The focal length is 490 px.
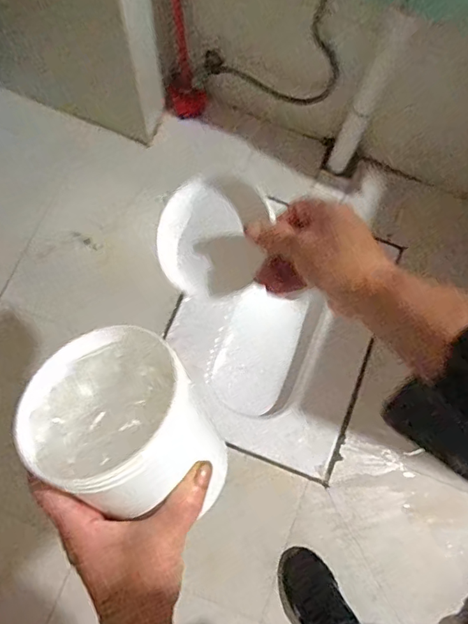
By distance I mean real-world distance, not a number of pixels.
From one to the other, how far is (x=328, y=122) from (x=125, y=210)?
483 mm

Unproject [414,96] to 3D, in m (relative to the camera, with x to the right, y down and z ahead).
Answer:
(0.316, -0.379, 0.862)

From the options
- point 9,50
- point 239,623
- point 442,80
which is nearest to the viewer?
point 442,80

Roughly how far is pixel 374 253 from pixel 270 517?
793mm

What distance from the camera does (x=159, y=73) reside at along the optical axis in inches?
41.61

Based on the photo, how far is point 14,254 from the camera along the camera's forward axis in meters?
1.101

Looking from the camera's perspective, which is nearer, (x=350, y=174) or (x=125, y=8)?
(x=125, y=8)

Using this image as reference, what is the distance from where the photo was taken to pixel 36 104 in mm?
1115

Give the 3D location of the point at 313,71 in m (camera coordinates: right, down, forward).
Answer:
(0.151, -0.459, 0.936)

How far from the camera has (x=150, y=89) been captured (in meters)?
1.075

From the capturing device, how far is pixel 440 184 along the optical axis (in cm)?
102.5

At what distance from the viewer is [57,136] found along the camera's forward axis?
3.666ft

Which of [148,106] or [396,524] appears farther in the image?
[148,106]

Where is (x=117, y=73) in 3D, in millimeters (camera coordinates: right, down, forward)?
(-255, -519, 1070)

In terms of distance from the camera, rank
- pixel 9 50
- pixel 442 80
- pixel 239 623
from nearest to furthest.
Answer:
pixel 442 80 → pixel 239 623 → pixel 9 50

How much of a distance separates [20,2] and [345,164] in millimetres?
759

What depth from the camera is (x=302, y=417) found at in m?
1.046

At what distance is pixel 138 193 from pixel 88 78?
270 millimetres

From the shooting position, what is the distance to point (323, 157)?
1.103 metres

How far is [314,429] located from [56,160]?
828 millimetres

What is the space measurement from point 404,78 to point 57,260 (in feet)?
2.588

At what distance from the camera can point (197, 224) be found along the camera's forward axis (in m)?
0.465
